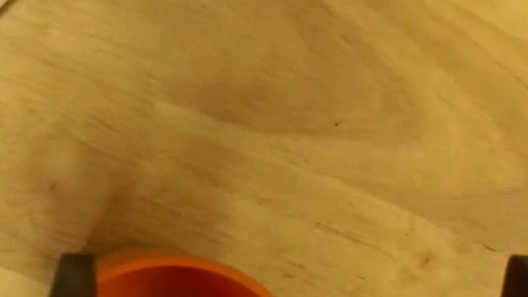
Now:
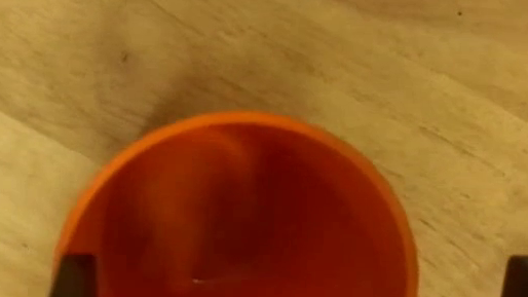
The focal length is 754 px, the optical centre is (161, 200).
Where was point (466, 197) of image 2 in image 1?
[363, 279]
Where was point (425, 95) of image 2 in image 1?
[316, 194]
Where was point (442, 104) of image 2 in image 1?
[331, 201]
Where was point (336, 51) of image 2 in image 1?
[236, 165]
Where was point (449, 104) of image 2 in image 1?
[337, 200]
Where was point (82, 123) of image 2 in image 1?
[20, 247]
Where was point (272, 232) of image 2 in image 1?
out of view
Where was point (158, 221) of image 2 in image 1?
out of view
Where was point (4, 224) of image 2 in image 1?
out of view
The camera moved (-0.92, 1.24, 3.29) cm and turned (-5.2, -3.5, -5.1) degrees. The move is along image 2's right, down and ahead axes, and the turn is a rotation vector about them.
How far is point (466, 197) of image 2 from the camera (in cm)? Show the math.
Match in image 1: (363, 279)
Lens distortion: small
Without the rotation = (363, 279) rotated by (5.2, 3.5, 5.1) degrees = (407, 231)
Disparity in x = 407 - 466 = -59 px
Pixels from centre = 407 - 161 = 246 px
Depth = (focal length * move right - pixels from centre * move ahead) / disparity = (754 * (-0.92) - 246 * 3.29) / (-59) = (-693.68 - 809.34) / (-59) = -1503.02 / (-59) = 25.5 cm
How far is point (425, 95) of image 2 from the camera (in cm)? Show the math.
Match in image 1: (316, 194)
Lens distortion: small
Without the rotation = (316, 194) rotated by (5.2, 3.5, 5.1) degrees = (368, 141)
Disparity in x = 368 - 425 = -57 px
Pixels from centre = 368 - 161 = 207 px
Depth = (focal length * move right - pixels from centre * move ahead) / disparity = (754 * (-0.92) - 207 * 3.29) / (-57) = (-693.68 - 681.03) / (-57) = -1374.71 / (-57) = 24.1 cm
